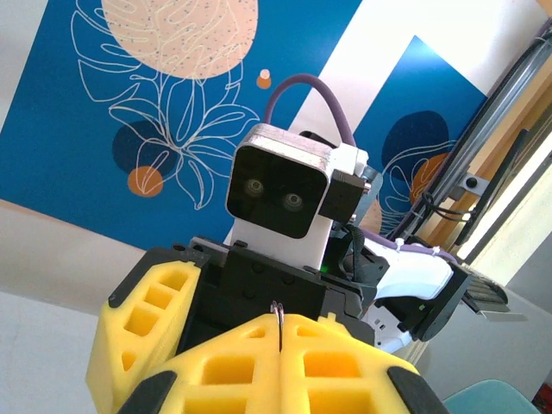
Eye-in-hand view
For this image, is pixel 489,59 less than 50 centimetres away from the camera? no
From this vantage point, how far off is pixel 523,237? 192.4 centimetres
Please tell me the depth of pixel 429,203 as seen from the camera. 58.1 centimetres
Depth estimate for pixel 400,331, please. 46.6 centimetres
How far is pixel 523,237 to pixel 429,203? 178.1 centimetres
